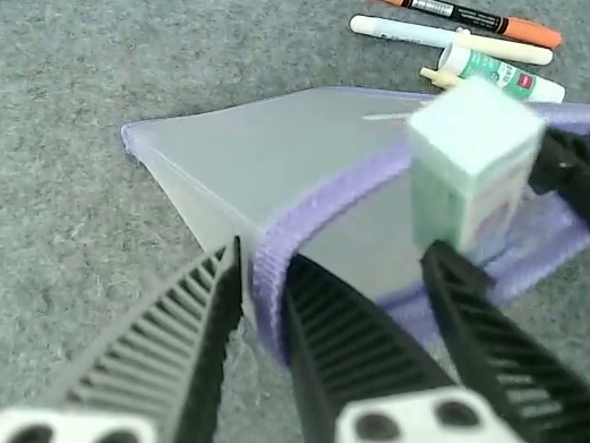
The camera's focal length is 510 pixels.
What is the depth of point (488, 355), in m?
0.097
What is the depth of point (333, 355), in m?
0.090
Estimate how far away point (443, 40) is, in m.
0.348
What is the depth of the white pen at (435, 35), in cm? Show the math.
Actual span ≈ 14.4 cm
Edges: (350, 21), (552, 56)
Span in pixels = √((552 − 350)² + (56 − 21)²) = 205 px
Depth = focal length × actual span / span in pixels = 510 × 14.4 / 205 = 35.8 cm
